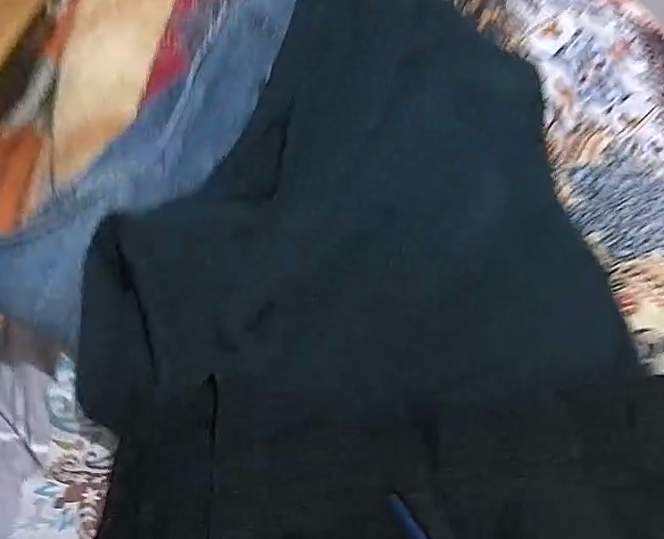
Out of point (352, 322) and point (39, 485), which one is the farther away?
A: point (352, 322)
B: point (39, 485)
A: point (352, 322)
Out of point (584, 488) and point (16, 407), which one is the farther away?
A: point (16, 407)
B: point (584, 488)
A: point (16, 407)
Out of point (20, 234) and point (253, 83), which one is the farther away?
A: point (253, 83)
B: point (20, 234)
A: point (253, 83)
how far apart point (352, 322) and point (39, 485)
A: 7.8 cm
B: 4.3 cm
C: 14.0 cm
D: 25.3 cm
C: 14.0 cm
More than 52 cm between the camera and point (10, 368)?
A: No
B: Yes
A: No
